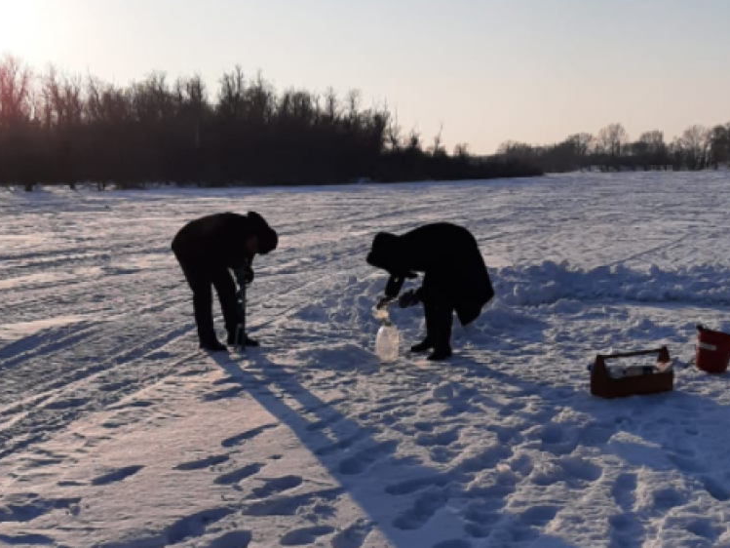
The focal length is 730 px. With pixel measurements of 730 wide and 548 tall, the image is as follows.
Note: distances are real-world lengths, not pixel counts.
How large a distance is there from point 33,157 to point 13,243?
30.1 m

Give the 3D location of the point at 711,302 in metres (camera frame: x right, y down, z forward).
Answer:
(4.33, 0.36, 9.26)

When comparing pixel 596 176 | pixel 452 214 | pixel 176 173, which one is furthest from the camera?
pixel 596 176

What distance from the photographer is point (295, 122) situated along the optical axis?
61.4 m

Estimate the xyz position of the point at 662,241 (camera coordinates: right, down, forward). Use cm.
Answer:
(632, -70, 1574)

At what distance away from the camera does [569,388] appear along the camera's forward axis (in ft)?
19.3

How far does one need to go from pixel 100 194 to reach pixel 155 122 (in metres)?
20.0

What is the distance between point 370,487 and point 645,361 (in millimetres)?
3760

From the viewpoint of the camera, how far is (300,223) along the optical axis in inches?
811

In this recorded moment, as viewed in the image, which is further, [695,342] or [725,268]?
[725,268]

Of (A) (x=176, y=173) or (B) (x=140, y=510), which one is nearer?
(B) (x=140, y=510)

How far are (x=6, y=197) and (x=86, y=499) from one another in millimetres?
32358

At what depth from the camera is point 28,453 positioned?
450 cm

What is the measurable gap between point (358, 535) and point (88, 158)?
4644cm

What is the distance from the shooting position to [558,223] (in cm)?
2058

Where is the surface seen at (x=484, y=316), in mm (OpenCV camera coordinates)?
(1331, 471, 8158)

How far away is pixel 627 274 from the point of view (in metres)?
10.4

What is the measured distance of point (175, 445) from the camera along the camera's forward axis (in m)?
4.67

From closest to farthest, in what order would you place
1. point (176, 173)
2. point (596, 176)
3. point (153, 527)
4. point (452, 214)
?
point (153, 527)
point (452, 214)
point (176, 173)
point (596, 176)

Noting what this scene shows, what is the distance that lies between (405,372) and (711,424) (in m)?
2.39

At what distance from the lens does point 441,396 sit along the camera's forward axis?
5691 mm

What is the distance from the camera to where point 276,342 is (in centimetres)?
740
